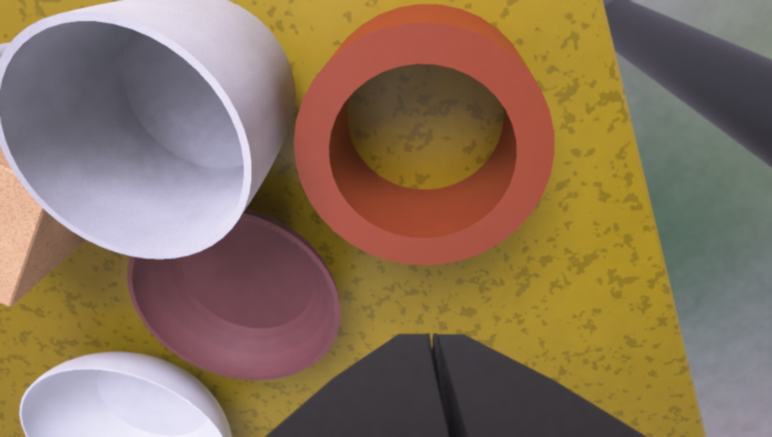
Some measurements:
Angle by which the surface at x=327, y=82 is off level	0°
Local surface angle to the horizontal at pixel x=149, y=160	85°
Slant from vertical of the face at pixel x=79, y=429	42°
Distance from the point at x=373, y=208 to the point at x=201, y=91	3.9 inches
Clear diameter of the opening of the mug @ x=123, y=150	3.4 inches
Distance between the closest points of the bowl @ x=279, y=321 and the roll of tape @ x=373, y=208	1.1 inches
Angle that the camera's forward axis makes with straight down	30°
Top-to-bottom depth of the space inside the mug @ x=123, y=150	2.9 inches
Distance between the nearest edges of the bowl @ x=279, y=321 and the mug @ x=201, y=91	0.3 inches
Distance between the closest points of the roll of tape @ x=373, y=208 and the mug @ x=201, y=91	0.3 inches
